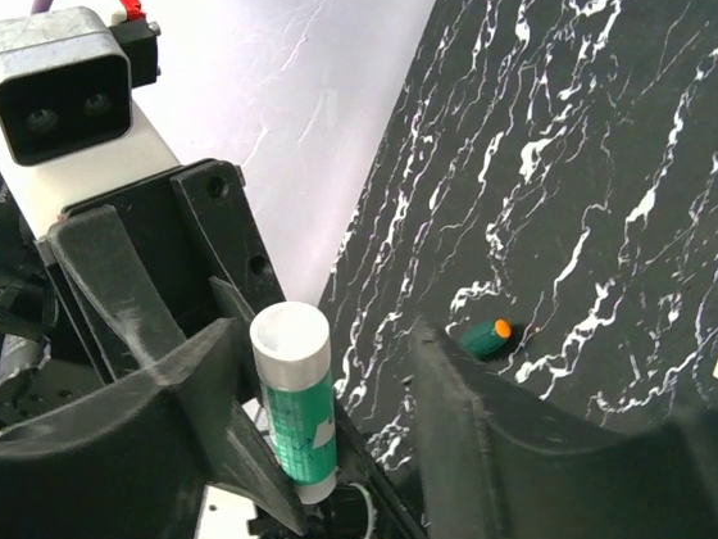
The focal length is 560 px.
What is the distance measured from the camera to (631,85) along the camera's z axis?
44.0 cm

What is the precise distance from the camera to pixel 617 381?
15.83 inches

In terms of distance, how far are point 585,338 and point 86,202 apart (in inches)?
14.59

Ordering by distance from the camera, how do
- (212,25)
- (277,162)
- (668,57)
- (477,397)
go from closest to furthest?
(477,397), (668,57), (212,25), (277,162)

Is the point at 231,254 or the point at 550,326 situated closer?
the point at 231,254

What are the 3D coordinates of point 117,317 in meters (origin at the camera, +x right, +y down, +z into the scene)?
(-0.077, 0.015, 0.176)

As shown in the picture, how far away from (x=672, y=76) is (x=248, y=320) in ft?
1.260

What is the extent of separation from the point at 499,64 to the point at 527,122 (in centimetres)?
8.8

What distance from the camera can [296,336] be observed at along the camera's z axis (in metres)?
0.136

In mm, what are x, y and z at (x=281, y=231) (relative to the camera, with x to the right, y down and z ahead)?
(-107, -52, 766)

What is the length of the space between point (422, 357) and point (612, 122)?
0.409 metres

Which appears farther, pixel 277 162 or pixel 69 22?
pixel 277 162

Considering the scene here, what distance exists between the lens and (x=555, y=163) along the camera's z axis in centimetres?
48.6

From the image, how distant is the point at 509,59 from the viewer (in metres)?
0.558

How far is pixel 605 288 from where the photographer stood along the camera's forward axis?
1.391 ft

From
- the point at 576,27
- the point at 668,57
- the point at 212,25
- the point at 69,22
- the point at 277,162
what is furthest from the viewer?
the point at 277,162

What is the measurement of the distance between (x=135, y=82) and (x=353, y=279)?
533 mm

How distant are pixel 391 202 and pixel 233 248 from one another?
497mm

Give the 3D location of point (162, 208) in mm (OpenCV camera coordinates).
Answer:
(-70, -22, 197)

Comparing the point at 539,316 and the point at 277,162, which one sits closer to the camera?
the point at 539,316

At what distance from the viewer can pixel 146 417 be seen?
0.085 m

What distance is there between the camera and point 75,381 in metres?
0.277

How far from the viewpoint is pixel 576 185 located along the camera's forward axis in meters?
0.464
